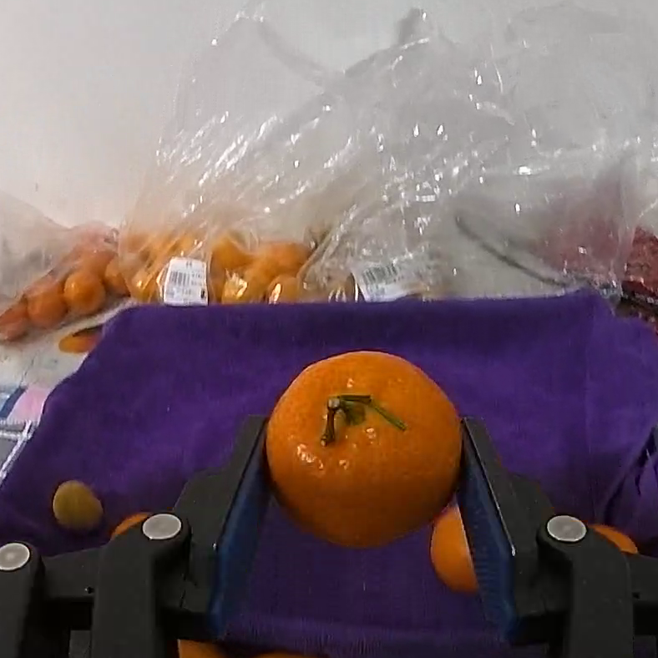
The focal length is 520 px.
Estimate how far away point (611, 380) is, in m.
0.247
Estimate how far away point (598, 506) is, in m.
0.200
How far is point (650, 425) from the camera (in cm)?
21.0
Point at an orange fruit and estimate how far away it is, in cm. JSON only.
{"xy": [361, 434], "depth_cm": 9.7}
